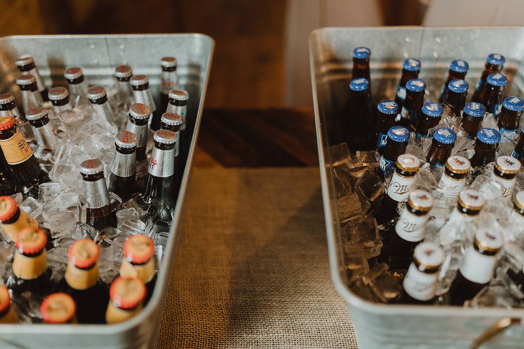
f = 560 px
* **the bottle cap at (127, 292) width estimate:** 2.9 centimetres.
* **the beer bottle label at (420, 283) width estimate:** 3.2 centimetres.
